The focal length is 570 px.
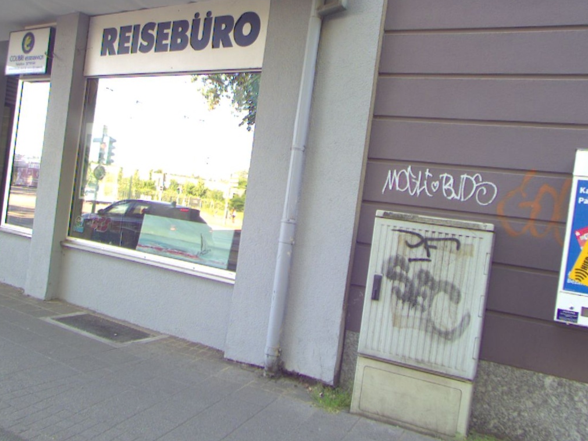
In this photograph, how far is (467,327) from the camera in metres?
3.83

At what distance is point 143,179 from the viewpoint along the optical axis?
32.2 feet

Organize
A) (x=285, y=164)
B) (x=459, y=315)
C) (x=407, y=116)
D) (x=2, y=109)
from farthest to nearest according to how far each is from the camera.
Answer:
(x=2, y=109) → (x=285, y=164) → (x=407, y=116) → (x=459, y=315)

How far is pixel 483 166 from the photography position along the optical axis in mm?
4141

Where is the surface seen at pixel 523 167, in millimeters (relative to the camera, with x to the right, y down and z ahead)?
(1521, -341, 4036)

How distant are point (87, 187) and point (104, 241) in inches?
29.1

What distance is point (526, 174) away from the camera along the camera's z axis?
13.2 feet

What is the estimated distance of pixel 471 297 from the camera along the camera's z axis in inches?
151

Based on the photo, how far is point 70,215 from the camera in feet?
20.8

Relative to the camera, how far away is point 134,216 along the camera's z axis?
968cm

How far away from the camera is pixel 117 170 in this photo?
6.03 metres

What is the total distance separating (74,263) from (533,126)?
473 cm

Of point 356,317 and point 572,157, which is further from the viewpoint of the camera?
point 356,317

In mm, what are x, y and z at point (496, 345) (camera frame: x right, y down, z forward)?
(1357, 813, 4072)

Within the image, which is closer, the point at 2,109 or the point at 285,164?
the point at 285,164

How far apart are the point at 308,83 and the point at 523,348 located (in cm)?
237

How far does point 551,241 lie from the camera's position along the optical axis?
3.99 metres

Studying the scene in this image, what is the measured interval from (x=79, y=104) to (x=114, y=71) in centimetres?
61

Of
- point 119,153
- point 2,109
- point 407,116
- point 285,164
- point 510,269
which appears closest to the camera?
point 510,269

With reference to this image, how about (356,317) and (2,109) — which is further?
(2,109)

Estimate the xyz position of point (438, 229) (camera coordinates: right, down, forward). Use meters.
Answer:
(0.94, 0.06, 3.91)

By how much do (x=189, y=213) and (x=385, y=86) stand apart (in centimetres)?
623

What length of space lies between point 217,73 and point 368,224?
212 cm
